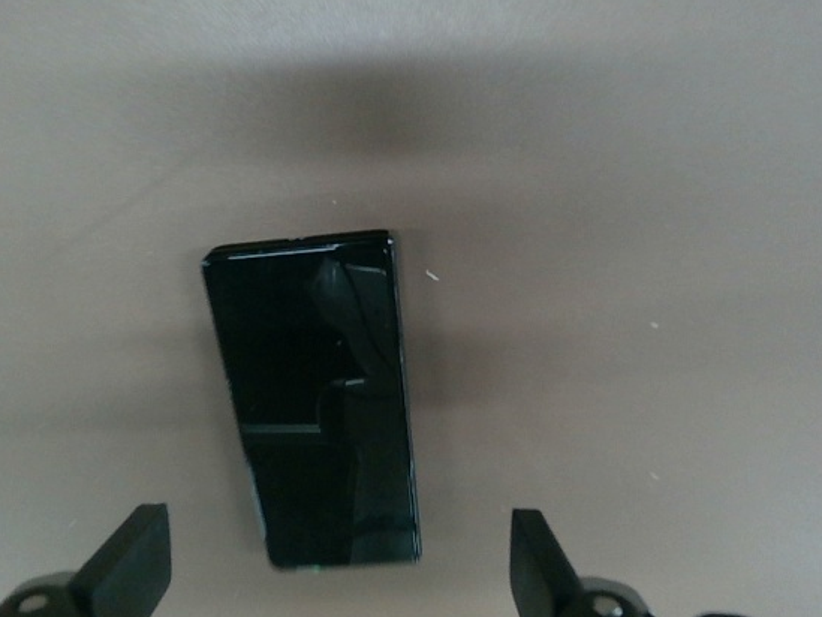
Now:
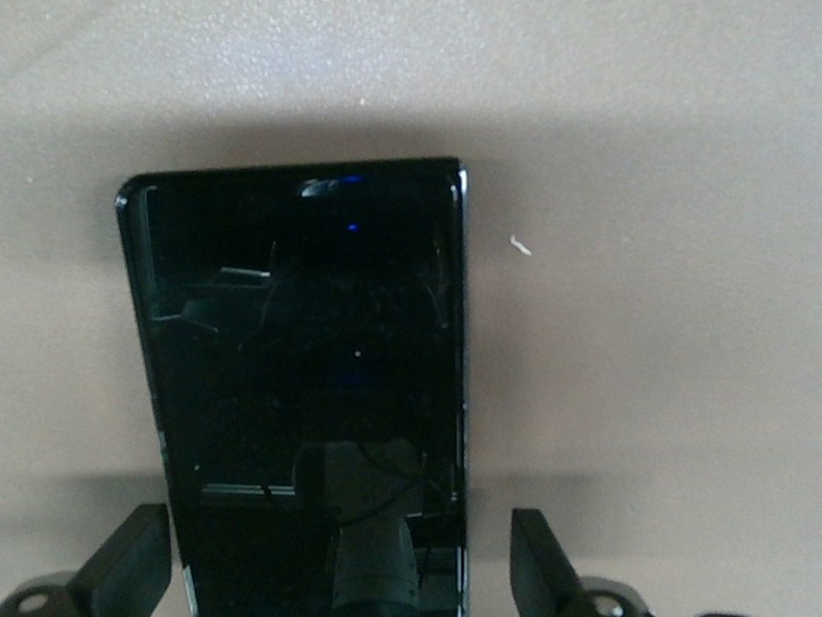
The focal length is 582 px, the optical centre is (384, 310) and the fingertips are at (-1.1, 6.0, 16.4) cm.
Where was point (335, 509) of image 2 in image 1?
[353, 440]
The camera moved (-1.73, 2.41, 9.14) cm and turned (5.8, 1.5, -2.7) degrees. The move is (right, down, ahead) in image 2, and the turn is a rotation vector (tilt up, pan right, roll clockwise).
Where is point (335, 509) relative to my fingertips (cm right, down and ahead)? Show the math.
In image 1: (353, 440)
Lens distortion: small
Corrected for the turn = (353, 440) rotated by (-5.8, -1.5, 2.7) degrees = (329, 502)
Parallax in y = 502 - 509 = -7 px, too small to triangulate
Depth by eye ≈ 13.4 cm
Right of the camera = (x - centre x) × depth / focal length = (335 - 384) × 13.4 / 582 = -1.1 cm
Down from the camera = (y - centre y) × depth / focal length = (509 - 310) × 13.4 / 582 = 4.6 cm
Offset = (right, down, depth) - fingertips = (-1.1, 4.6, 13.4) - (-1.1, 6.0, 16.4) = (0.0, -1.4, -3.0) cm
Would closing now pinch that exact spot? maybe
